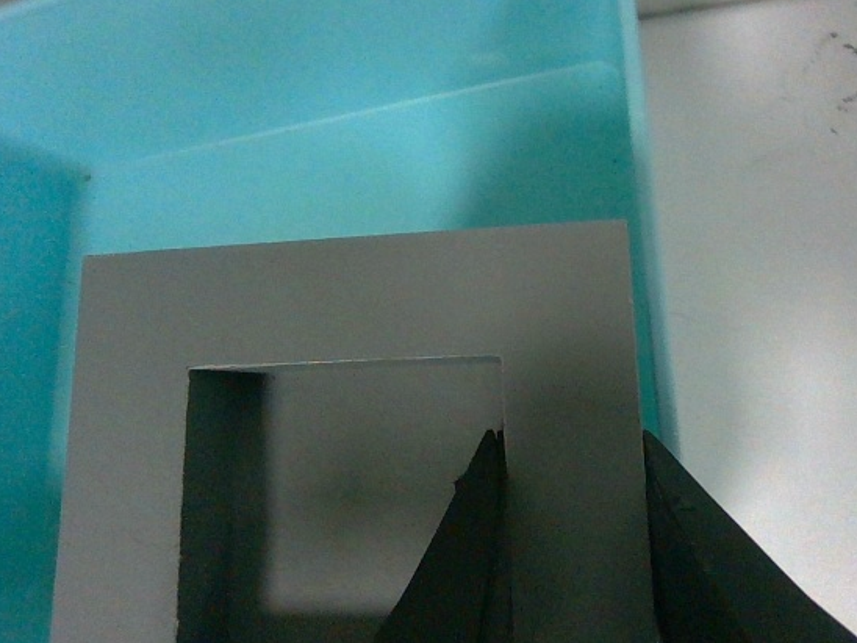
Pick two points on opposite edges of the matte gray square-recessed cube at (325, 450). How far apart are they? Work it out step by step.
Physical size ≈ 8.6 cm
Endpoints: (70, 454), (640, 447)
Apparent size = √((640 - 70)² + (454 - 447)²) = 570 px
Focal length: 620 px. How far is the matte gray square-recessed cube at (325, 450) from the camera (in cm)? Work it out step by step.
Depth = focal length · physical size / apparent size = 620 · 8.6 / 570 = 9.4 cm
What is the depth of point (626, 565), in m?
0.085
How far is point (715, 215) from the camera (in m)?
0.242
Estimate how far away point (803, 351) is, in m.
0.226
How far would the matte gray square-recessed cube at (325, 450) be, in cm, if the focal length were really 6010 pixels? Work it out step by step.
Depth = focal length · physical size / apparent size = 6010 · 8.6 / 570 = 90.7 cm
